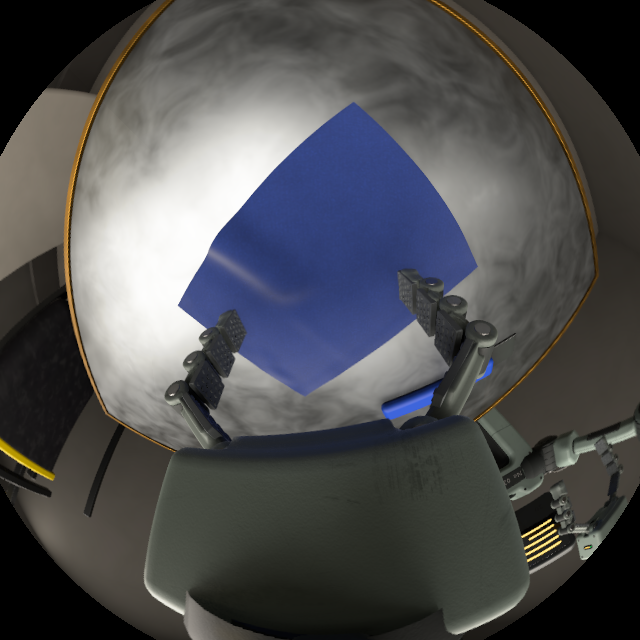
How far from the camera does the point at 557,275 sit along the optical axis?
16.6cm

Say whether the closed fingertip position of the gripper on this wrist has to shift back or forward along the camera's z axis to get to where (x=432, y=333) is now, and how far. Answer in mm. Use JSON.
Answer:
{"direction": "back", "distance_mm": 42}

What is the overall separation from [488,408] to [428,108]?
48.1cm

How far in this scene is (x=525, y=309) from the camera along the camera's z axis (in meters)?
0.195

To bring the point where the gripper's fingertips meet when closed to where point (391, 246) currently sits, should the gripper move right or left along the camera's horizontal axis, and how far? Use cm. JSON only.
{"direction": "right", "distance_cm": 5.9}

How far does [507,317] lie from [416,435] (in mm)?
272

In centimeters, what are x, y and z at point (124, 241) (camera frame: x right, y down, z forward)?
(-19.0, -7.6, 13.9)

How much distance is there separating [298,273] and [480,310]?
0.198m

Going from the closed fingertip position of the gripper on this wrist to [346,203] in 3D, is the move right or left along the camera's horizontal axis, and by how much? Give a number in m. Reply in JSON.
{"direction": "right", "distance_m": 0.021}

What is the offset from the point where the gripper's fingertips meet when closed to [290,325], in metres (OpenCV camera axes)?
(-0.025, 0.017, 0.047)

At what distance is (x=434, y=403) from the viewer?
0.060 metres

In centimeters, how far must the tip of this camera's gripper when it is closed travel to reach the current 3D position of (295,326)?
5.4

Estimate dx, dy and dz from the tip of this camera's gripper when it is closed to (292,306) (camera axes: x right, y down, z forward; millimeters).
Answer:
(-22, 0, 36)

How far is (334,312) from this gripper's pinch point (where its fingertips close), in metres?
0.044

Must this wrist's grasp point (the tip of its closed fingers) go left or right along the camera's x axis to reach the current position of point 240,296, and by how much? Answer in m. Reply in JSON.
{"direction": "left", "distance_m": 0.067}

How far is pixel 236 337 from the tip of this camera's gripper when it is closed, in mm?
61

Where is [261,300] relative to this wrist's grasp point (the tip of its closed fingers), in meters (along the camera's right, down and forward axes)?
(-0.048, -0.005, 0.032)

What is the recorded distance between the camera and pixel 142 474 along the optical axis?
3.308ft

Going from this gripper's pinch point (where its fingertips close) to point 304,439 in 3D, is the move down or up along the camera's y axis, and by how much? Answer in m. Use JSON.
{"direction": "down", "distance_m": 0.041}

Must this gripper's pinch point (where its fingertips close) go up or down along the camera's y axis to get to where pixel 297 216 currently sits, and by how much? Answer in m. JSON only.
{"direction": "up", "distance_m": 0.063}
